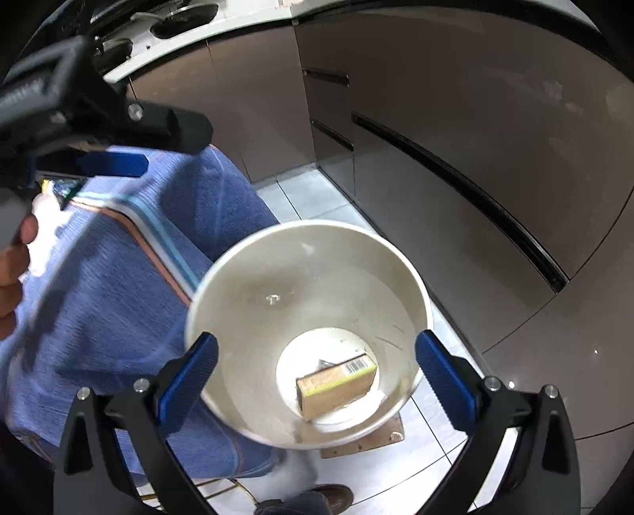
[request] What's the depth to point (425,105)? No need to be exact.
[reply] 36 cm
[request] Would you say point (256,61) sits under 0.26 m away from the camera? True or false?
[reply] false
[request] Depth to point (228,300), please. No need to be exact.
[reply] 22 cm
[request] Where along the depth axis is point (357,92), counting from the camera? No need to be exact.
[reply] 53 cm
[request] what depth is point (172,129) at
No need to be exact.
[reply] 7 cm
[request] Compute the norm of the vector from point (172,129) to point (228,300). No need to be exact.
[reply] 18 cm
